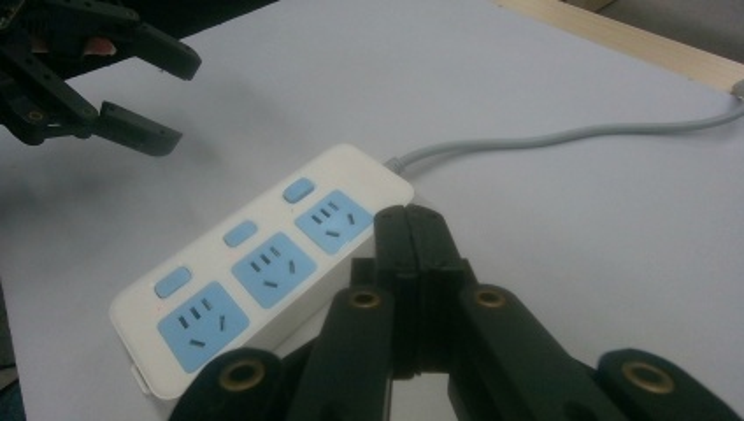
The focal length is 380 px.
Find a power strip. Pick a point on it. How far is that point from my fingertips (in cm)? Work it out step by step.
Where the fingertips would meet: pixel (401, 232), depth: about 11.2 cm
Power strip: pixel (234, 293), depth: about 19.1 cm
Forward = object depth - fingertip depth = 19.1 - 11.2 = 7.9 cm
Right of the fingertips: about -7.8 cm
Down from the fingertips: about 3.6 cm
Distance = sqrt(forward^2 + right^2 + down^2) = sqrt(7.9^2 + (-7.8)^2 + 3.6^2) = 11.7 cm
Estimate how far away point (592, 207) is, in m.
0.247
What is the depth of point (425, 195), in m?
0.261
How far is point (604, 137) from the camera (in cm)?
28.5
